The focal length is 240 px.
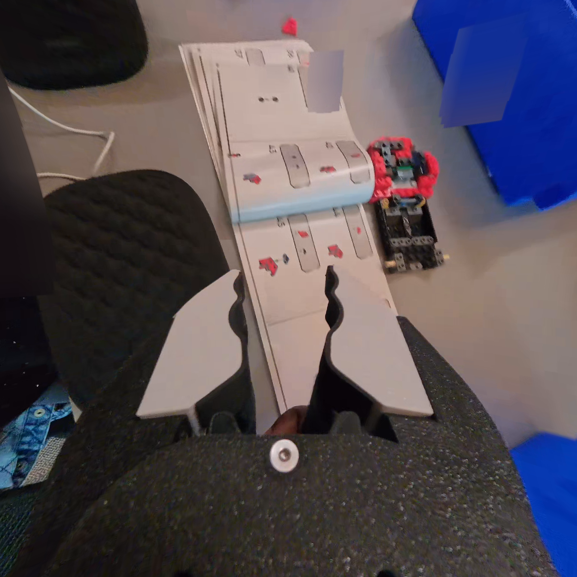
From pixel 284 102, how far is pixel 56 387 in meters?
0.395

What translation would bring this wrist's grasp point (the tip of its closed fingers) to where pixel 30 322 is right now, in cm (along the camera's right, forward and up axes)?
(-21.1, 5.5, -3.8)

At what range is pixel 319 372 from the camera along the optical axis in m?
0.198

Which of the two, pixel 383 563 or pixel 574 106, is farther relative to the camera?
pixel 574 106

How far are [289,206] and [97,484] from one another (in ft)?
0.644

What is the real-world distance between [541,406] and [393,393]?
0.289 meters

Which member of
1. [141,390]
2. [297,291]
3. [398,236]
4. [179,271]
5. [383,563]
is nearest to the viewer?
[383,563]

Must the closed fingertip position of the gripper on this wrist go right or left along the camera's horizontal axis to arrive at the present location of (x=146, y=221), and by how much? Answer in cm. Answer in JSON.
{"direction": "left", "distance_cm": 10.6}

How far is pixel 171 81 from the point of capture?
0.225 m

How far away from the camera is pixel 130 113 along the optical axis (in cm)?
21.3

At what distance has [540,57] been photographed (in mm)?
199

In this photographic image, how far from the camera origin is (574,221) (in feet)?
0.940

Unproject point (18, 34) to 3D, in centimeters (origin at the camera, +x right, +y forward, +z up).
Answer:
(-21.0, 18.8, 19.7)

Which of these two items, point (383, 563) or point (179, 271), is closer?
point (383, 563)

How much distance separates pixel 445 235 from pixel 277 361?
0.213 meters

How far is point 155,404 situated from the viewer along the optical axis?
0.063m

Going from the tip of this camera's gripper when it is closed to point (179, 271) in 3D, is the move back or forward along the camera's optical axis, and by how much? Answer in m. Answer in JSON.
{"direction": "forward", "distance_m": 0.036}

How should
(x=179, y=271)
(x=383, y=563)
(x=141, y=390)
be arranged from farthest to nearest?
1. (x=179, y=271)
2. (x=141, y=390)
3. (x=383, y=563)

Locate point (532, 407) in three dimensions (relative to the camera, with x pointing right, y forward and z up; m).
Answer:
(0.236, 0.234, -0.115)

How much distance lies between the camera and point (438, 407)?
6.2 centimetres

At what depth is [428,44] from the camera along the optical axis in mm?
286

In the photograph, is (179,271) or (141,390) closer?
(141,390)

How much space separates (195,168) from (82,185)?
84 mm

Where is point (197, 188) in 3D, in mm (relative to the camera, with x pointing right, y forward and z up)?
(-80, 213, 88)

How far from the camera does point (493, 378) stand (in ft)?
0.760

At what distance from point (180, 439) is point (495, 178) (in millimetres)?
361

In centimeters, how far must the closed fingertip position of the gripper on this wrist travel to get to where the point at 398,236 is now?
14.9
